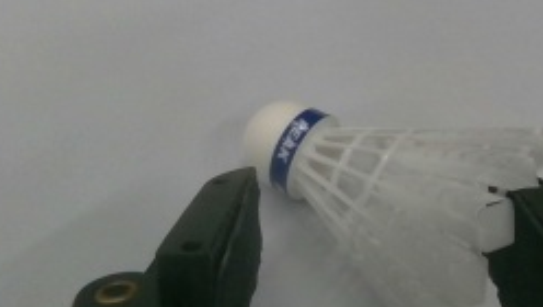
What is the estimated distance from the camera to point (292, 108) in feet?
0.459

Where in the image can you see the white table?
[38,53]

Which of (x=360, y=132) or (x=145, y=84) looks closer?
(x=360, y=132)

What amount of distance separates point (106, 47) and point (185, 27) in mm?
28

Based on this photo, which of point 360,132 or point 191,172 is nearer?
point 360,132

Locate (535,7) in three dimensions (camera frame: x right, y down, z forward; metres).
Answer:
(0.126, -0.070, 0.216)

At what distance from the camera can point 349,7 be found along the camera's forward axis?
0.639ft

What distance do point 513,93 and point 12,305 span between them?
183 millimetres

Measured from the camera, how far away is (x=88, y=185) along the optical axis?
14.0 centimetres

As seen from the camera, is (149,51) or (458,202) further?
(149,51)

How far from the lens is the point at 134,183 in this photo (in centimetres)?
14.2

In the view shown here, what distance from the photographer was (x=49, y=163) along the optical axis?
0.142m

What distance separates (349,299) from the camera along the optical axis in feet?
0.432

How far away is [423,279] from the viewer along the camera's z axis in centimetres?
8.9

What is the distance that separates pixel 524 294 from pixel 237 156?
0.095m

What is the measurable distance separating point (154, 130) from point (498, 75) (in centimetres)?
13.6

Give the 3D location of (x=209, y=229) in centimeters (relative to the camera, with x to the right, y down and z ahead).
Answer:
(-1.0, 1.2, 7.7)

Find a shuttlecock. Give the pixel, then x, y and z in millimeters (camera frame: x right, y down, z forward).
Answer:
(377,194), at (21, 8, 94)

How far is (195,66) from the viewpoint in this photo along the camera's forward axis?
6.60 inches
